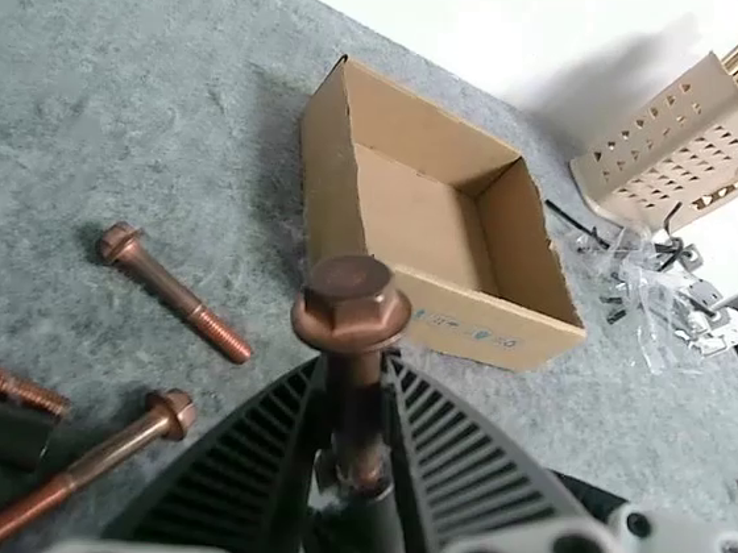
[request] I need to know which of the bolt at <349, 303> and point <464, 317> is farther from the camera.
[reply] Point <464, 317>
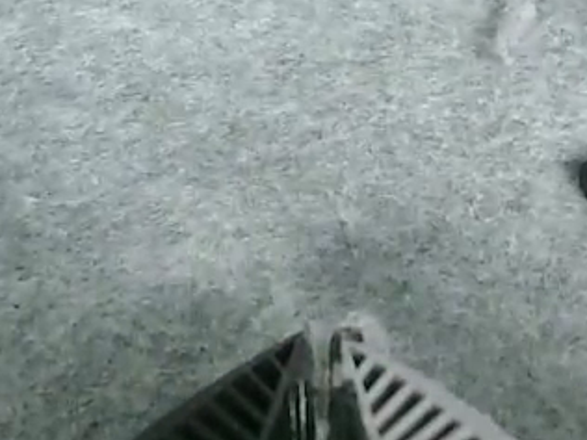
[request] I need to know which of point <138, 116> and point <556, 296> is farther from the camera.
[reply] Point <138, 116>
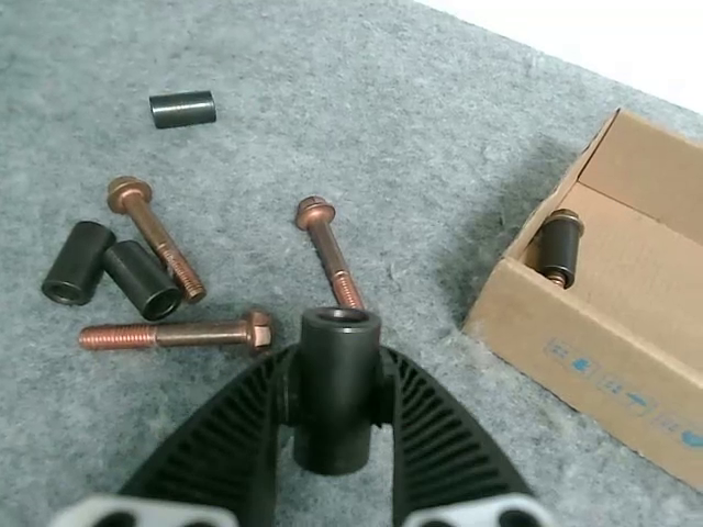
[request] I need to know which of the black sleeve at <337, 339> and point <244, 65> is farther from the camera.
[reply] Point <244, 65>
